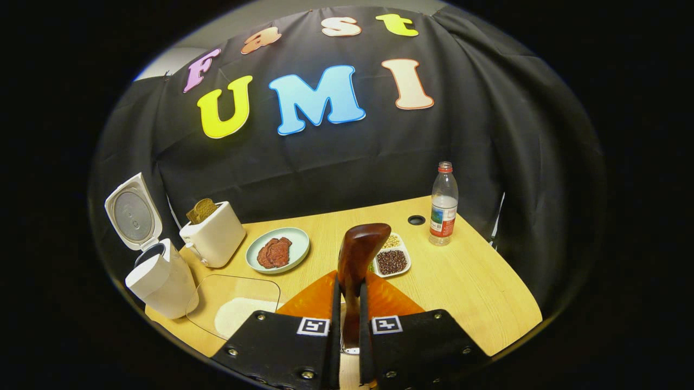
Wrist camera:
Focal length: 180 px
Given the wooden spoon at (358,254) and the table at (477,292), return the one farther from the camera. My answer is the table.
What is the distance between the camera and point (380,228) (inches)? 4 inches, roughly.
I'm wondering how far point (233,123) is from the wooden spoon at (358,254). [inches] Around 32 inches.
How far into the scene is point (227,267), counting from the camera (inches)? 16 inches from the camera.
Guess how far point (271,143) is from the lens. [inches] It's 25 inches away.
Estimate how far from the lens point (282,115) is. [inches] About 23 inches.
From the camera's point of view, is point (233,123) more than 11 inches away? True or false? True.
